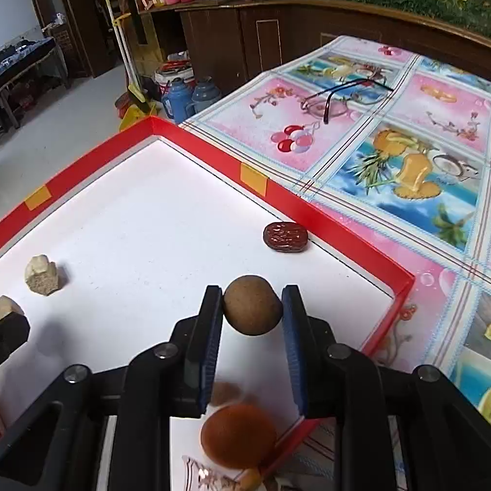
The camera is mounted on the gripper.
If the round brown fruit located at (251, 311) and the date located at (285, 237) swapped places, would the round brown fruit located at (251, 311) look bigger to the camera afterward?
No.
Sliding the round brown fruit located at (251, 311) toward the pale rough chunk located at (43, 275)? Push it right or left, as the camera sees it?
Left.
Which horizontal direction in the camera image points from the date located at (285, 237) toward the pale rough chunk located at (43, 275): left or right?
Left.
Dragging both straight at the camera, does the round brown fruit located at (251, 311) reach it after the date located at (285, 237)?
No.
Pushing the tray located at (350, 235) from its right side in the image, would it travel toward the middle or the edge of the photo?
The middle.
